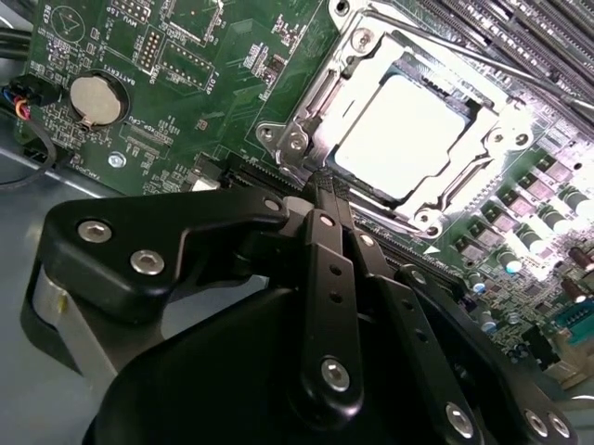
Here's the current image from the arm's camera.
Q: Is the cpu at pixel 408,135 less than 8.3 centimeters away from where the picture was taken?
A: no
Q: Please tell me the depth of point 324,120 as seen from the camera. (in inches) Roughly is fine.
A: Somewhere near 6 inches.
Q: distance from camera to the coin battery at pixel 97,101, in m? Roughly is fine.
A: 0.15 meters.
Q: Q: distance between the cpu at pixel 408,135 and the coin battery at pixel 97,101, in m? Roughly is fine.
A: About 0.13 meters apart.
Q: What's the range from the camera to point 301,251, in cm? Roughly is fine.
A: Maybe 10 centimeters.
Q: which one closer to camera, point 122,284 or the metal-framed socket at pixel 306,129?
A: Point 122,284 is closer to the camera.
